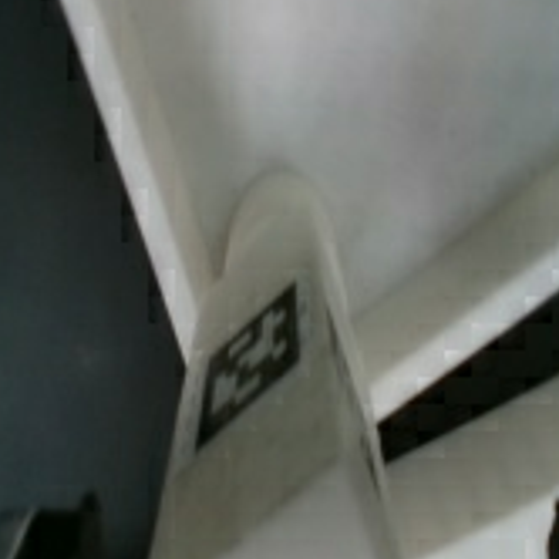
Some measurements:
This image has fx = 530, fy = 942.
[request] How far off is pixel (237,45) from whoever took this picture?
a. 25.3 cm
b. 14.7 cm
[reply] b
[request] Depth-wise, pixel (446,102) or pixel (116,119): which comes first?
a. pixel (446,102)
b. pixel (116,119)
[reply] b
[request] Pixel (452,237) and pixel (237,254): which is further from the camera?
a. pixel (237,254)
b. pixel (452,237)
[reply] b
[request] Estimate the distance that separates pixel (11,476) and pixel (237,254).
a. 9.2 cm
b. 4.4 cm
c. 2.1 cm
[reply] a
